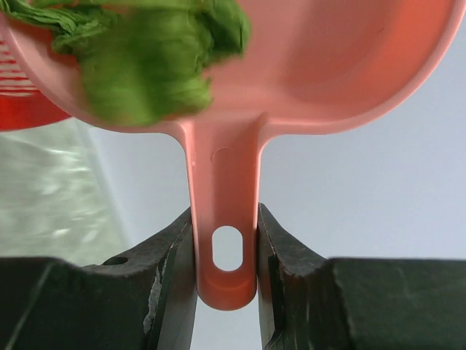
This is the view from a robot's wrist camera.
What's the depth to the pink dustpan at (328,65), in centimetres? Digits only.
10.9
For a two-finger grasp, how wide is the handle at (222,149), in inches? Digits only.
1.0
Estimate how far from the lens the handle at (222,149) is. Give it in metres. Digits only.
0.104
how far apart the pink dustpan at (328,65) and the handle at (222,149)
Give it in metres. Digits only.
0.052
